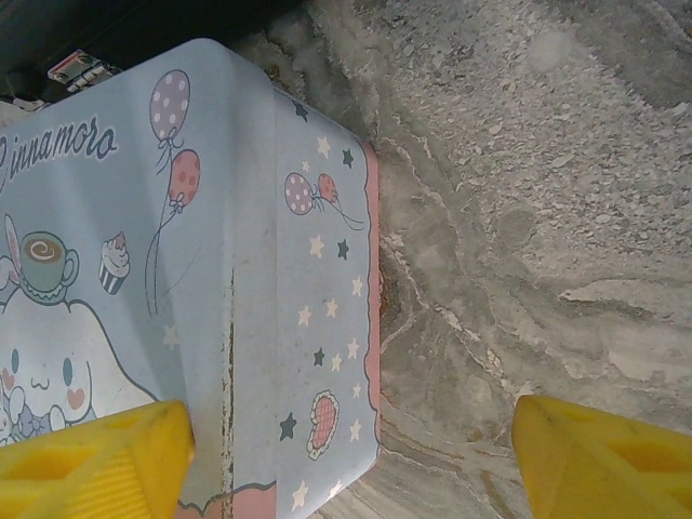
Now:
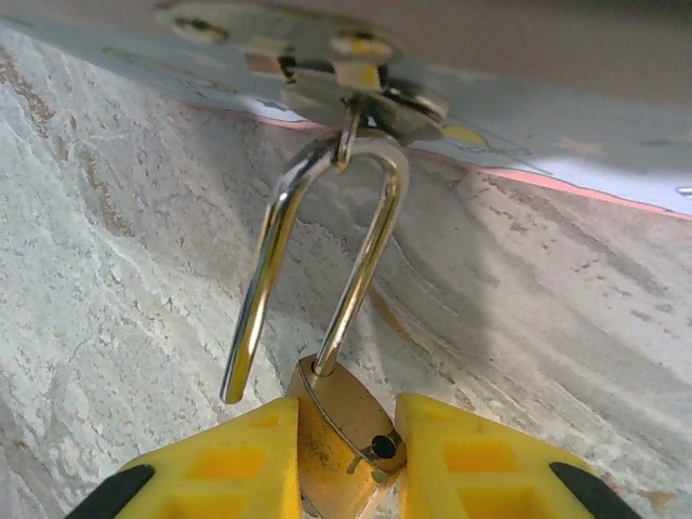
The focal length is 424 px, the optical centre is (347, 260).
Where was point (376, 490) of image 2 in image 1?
out of view
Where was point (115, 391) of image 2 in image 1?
out of view
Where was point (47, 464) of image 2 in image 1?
out of view
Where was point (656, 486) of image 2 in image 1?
out of view
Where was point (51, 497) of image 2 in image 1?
out of view
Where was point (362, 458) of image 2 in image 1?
out of view
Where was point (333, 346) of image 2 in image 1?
out of view
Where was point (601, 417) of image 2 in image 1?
out of view
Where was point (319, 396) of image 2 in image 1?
out of view
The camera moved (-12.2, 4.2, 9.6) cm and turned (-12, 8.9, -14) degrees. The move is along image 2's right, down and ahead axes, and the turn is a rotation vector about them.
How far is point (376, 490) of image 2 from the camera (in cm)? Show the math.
In image 1: out of view, so can't triangulate
Depth ≈ 7.8 cm
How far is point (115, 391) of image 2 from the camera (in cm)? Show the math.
In image 1: out of view, so can't triangulate
Depth ≈ 13.4 cm
